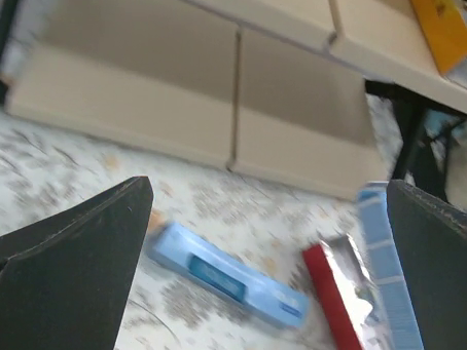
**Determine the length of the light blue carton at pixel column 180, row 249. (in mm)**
Approximately 162 millimetres.

